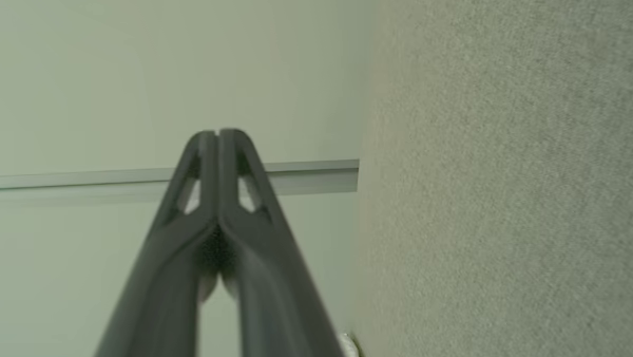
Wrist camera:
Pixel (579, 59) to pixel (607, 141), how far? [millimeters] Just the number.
25

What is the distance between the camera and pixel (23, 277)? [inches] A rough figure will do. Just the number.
21

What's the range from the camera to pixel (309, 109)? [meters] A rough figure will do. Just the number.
0.49

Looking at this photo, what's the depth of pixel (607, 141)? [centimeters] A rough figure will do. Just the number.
17

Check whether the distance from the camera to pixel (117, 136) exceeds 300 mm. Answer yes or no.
yes

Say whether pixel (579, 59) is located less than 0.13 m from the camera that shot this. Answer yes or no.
no

